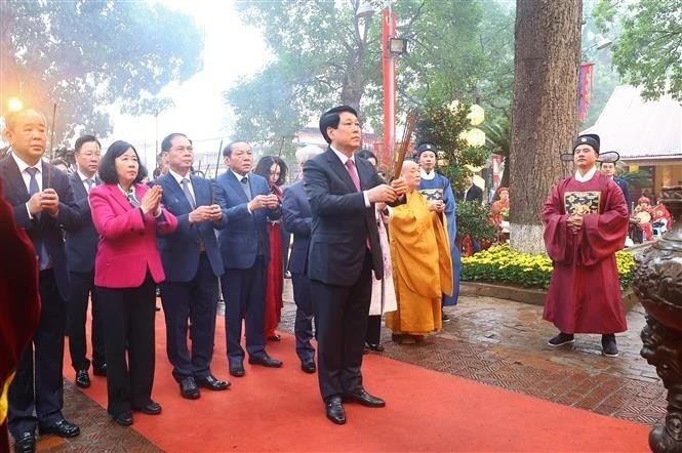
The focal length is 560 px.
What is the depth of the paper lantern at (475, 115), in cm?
853.9
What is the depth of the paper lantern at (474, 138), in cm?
797.7
